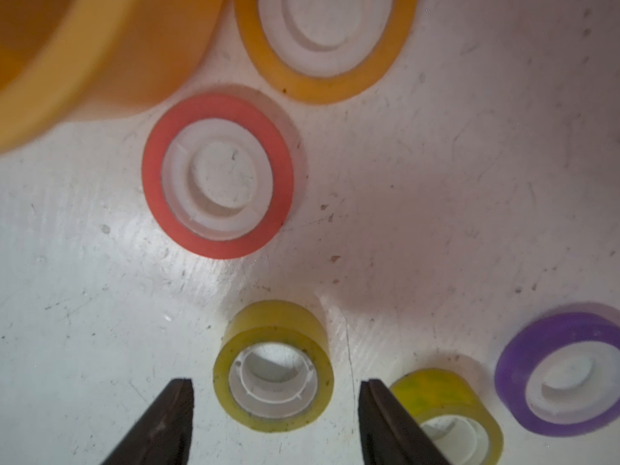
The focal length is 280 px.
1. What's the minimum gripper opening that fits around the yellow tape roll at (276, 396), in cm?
4.5
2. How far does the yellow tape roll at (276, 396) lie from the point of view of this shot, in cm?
12.4
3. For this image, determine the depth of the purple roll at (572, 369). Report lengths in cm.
12.8
